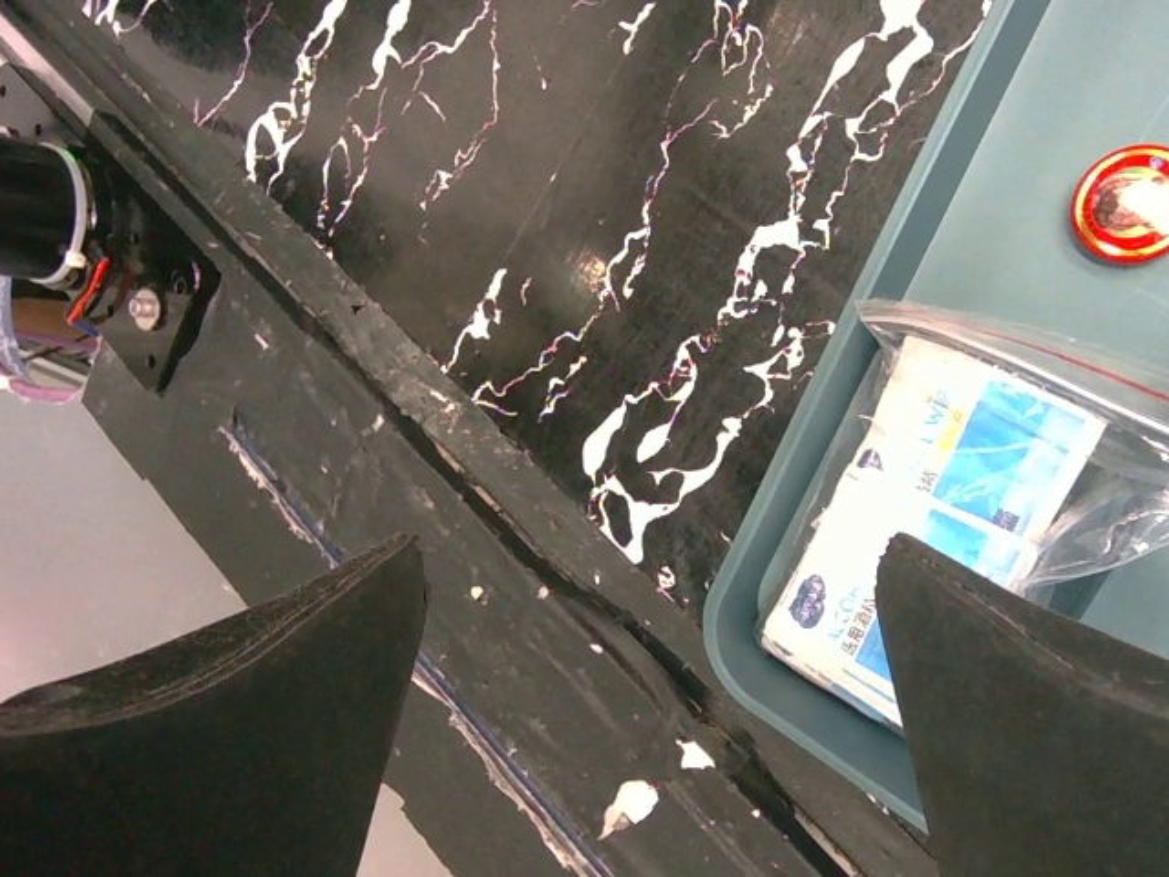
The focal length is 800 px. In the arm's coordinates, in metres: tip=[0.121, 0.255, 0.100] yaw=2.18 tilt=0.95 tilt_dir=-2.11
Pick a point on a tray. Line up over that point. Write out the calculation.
Tray: at (795, 532)
Where the gripper would land: (765, 513)
Gap right in the image ≈ 0.006 m
Gap up in the image ≈ -0.005 m
Image right, in the arm's axes = (cos(yaw), sin(yaw)) = (cos(2.18), sin(2.18)) = (-0.572, 0.820)
Image up, in the arm's axes = (-sin(yaw), cos(yaw)) = (-0.820, -0.572)
Move = gap right × image right + gap up × image up = 0.006 × (-0.572, 0.820) + (-0.005) × (-0.820, -0.572) = (0.001, 0.008) m
New position = tip + move = (0.121, 0.255) + (0.001, 0.008) = (0.122, 0.263) m
Length of the move = √(0.001² + 0.008²) = 0.008 m
Lined up to begin with (within 0.02 m)? 0.008 < 0.02, so yes
